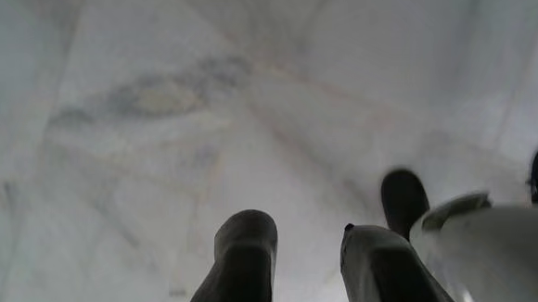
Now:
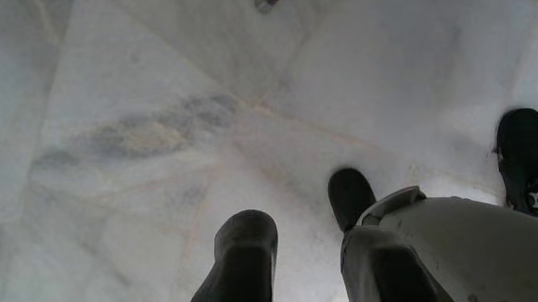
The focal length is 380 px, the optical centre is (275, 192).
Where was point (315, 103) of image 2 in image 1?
[331, 66]
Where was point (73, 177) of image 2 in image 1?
[88, 136]
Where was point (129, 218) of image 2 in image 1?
[141, 178]
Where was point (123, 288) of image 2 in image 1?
[132, 249]
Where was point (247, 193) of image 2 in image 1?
[259, 155]
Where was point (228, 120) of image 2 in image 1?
[243, 82]
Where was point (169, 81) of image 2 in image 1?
[186, 41]
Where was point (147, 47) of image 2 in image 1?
[165, 8]
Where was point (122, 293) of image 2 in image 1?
[131, 254]
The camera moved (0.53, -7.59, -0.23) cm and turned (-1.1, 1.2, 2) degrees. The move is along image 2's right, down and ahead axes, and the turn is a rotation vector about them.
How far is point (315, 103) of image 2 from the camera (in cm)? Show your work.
Same point in image 1: (331, 66)
Lens distortion: small
Without the rotation = (331, 66) rotated by (1.1, -1.2, -2) degrees = (319, 56)
Parallax in y = 56 − 103 = -47 px
Pixels from centre = 56 − 192 = -136 px
Depth = (focal length × move down − pixels from centre × move ahead) ÷ parallax = (380 × (-7.59) − (-136) × (-0.23)) ÷ (-47) = (-2884.2 − 31.28) ÷ (-47) = -2915.48 ÷ (-47) = 62.0 cm
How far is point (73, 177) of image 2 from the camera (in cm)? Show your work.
Same point in image 1: (88, 136)
Lens distortion: small
Without the rotation = (88, 136) rotated by (1.1, -1.2, -2) degrees = (75, 135)
Parallax in y = 135 − 177 = -42 px
Pixels from centre = 135 − 192 = -57 px
Depth = (focal length × move down − pixels from centre × move ahead) ÷ parallax = (380 × (-7.59) − (-57) × (-0.23)) ÷ (-42) = (-2884.2 − 13.11) ÷ (-42) = -2897.31 ÷ (-42) = 69.0 cm
